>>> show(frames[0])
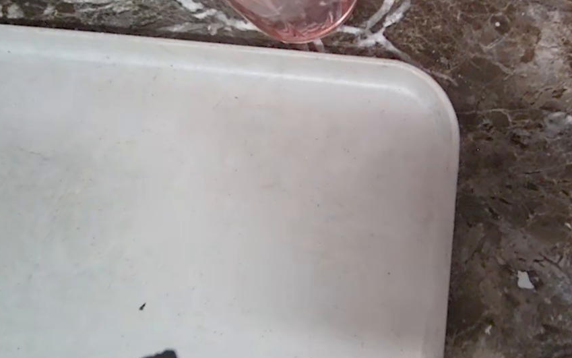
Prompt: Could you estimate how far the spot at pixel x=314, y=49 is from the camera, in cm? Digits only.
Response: 22.7

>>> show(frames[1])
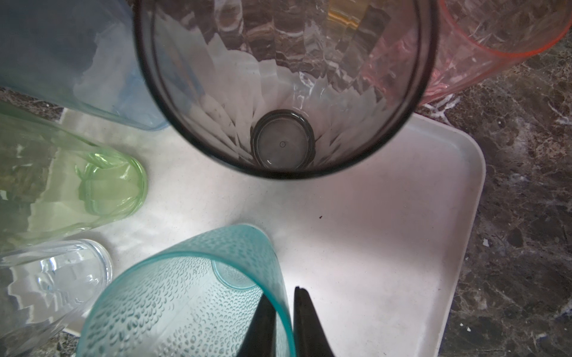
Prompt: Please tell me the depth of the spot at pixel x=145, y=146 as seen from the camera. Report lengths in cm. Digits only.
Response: 19.2

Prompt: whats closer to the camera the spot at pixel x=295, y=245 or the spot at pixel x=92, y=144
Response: spot at pixel x=92, y=144

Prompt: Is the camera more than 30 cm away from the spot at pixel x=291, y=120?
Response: no

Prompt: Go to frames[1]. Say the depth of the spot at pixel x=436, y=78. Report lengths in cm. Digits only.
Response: 14.2

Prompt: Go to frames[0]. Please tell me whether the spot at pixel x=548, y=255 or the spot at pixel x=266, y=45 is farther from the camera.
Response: spot at pixel x=266, y=45

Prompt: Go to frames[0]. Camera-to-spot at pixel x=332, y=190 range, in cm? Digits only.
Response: 20.8

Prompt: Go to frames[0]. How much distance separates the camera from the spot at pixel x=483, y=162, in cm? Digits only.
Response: 19.3

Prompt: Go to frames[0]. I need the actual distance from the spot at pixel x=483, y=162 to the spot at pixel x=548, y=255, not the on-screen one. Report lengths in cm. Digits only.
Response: 4.6

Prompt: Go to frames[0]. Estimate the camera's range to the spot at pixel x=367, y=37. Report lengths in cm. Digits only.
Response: 22.0

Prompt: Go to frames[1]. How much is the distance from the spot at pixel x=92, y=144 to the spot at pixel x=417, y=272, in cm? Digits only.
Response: 28.6

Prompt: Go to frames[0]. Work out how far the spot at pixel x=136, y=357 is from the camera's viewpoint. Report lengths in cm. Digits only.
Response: 22.1

